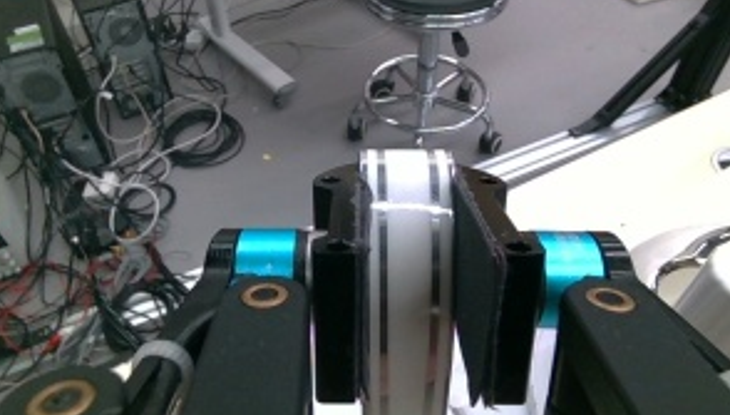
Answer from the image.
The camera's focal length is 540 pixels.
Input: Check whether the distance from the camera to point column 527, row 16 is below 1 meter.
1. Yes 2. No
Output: 2. No
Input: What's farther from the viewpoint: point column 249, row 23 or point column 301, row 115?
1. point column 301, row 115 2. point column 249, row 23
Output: 2. point column 249, row 23
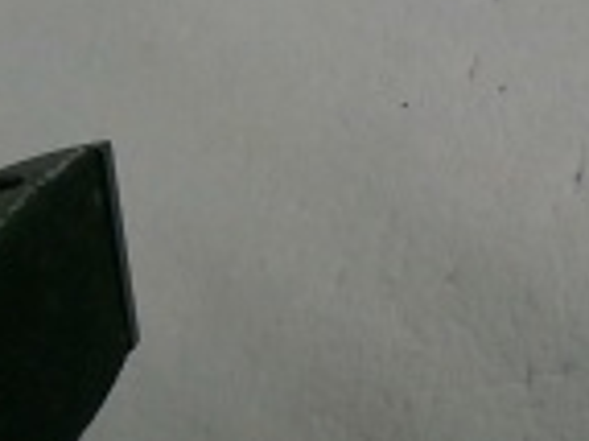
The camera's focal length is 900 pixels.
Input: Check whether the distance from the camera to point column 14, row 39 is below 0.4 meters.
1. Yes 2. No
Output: 1. Yes
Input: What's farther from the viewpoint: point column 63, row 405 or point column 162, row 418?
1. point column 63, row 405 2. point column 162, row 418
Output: 2. point column 162, row 418
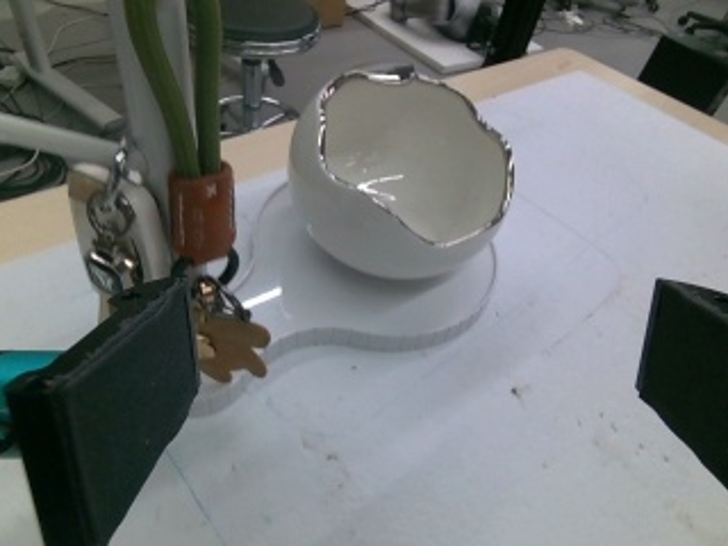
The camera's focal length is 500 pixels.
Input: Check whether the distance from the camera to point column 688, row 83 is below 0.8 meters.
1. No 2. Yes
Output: 1. No
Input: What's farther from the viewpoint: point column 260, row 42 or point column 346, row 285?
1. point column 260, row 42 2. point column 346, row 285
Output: 1. point column 260, row 42
